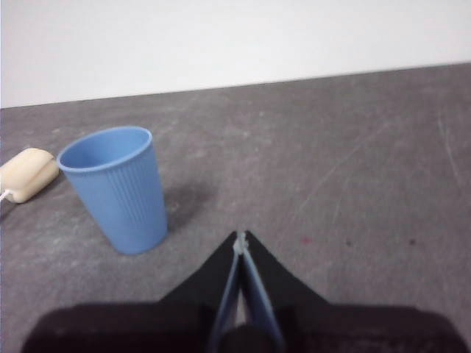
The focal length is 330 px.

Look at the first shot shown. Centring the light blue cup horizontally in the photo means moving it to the right.
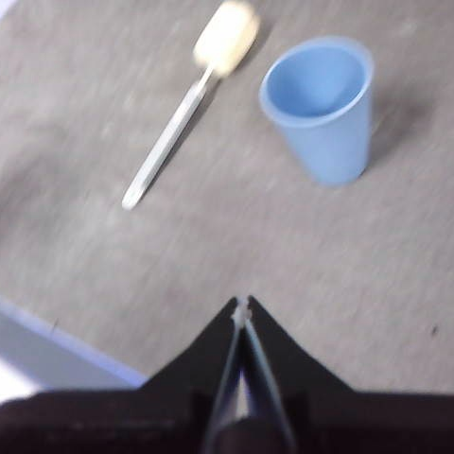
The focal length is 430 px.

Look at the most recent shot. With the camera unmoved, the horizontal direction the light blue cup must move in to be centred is left.
